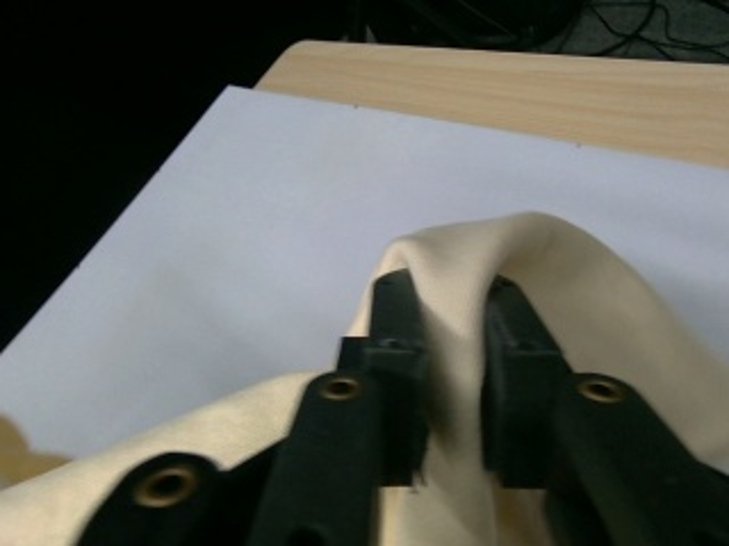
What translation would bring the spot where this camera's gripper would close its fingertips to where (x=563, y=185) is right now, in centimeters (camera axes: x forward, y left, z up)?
(17.9, -10.5, 5.9)

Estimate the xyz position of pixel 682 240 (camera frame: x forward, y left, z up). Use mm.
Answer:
(242, -161, 17)

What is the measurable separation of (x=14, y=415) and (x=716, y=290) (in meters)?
0.520

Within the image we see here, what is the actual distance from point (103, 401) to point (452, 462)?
37.9 centimetres

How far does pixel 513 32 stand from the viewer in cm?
132.2

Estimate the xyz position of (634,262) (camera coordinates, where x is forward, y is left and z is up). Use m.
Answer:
(0.248, -0.139, 0.005)

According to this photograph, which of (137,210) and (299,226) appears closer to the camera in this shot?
(299,226)

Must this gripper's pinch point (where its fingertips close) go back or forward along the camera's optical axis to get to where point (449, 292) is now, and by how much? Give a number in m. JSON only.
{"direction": "back", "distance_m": 0.019}

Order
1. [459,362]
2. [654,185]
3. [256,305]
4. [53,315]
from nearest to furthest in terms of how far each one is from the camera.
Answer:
1. [459,362]
2. [654,185]
3. [256,305]
4. [53,315]

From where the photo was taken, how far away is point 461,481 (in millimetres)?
83

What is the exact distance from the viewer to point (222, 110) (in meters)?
0.539

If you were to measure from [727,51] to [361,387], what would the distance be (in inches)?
54.44

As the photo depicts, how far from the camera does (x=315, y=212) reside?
0.381m

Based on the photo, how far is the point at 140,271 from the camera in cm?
45.5

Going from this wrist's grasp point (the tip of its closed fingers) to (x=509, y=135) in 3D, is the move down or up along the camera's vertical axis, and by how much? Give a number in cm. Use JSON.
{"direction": "up", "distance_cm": 10.0}

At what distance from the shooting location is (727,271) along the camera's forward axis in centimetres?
22.4

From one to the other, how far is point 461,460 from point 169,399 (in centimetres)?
31.8

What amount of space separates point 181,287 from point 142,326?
0.044 m

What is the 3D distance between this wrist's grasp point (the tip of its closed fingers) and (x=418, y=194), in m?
0.238

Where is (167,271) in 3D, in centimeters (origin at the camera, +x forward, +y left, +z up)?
(43.5, 16.9, 0.1)

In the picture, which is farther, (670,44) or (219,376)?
(670,44)

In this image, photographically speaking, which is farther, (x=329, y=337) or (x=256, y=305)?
(x=256, y=305)

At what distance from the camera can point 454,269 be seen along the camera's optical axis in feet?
0.314

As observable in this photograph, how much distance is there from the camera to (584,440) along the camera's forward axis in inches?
2.32

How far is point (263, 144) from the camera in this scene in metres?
0.465

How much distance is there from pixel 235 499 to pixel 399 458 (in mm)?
26

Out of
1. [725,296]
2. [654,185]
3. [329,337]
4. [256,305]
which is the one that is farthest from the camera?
[256,305]
